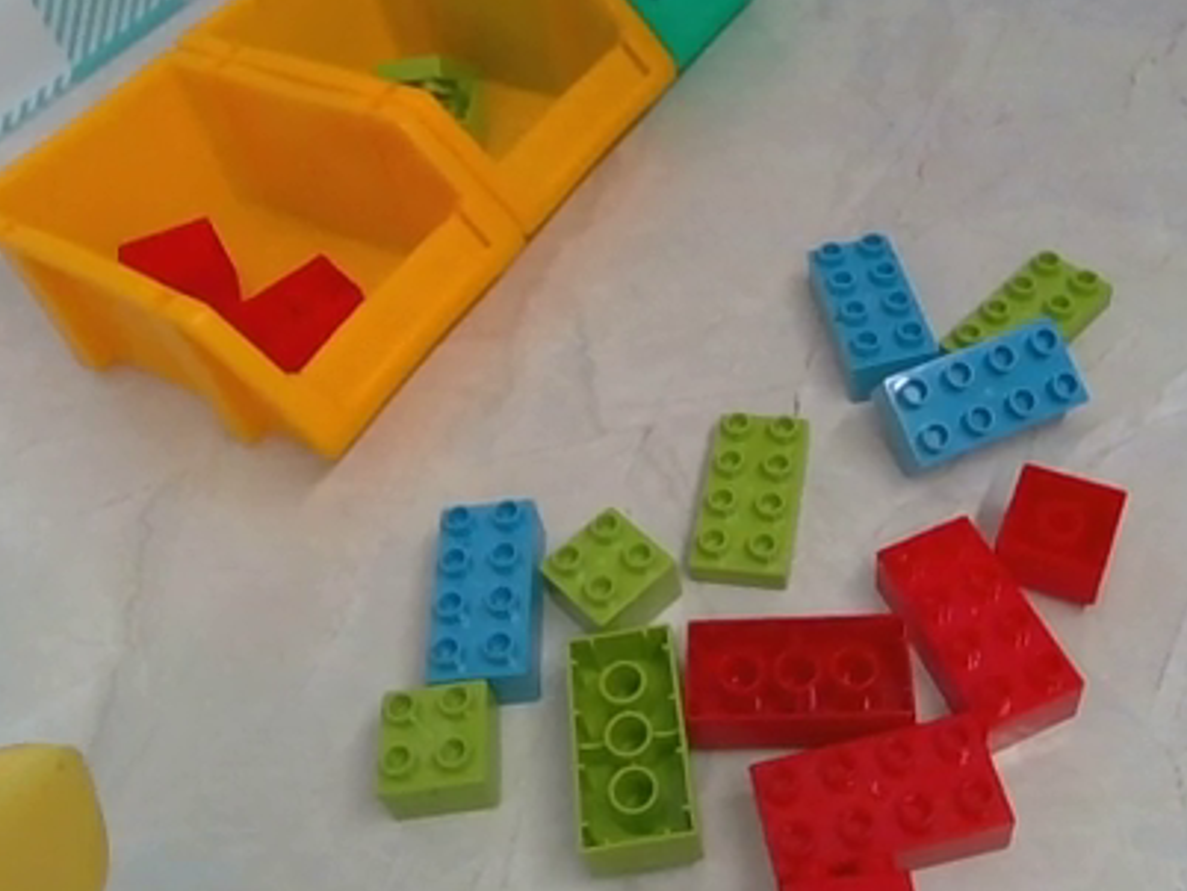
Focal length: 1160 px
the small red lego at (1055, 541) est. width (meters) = 0.031
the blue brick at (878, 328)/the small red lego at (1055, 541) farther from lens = blue brick
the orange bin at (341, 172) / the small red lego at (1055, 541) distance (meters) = 0.315
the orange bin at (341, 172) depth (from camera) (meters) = 0.480
